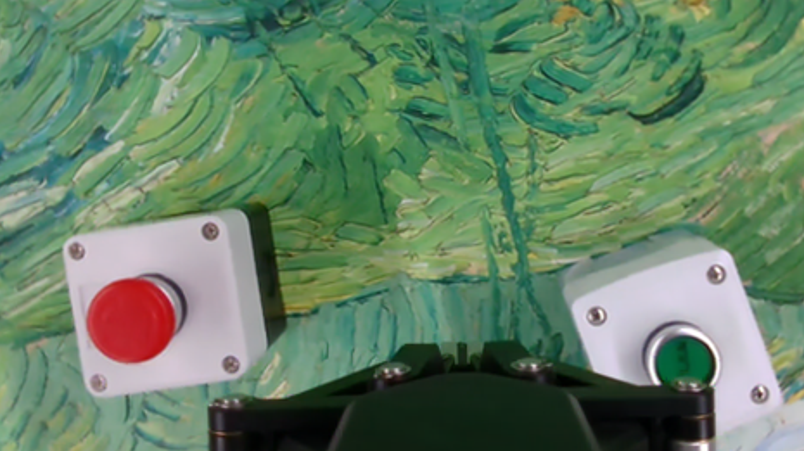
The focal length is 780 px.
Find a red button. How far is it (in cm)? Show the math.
Location: (135, 317)
Endpoints: (87, 325), (180, 315)
Span in pixels = √((180 − 87)² + (325 − 315)²) = 94 px
Physical span ≈ 3.7 cm
Depth = focal length × physical span / span in pixels = 780 × 3.7 / 94 = 30.7 cm
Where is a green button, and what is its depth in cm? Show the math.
Location: (685, 358)
Endpoints: (656, 360), (716, 360)
Span in pixels = 716 − 656 = 60 px
Physical span ≈ 2.5 cm
Depth = focal length × physical span / span in pixels = 780 × 2.5 / 60 = 32.5 cm
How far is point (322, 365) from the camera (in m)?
0.409
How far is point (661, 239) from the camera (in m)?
0.383
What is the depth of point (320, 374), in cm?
41.0
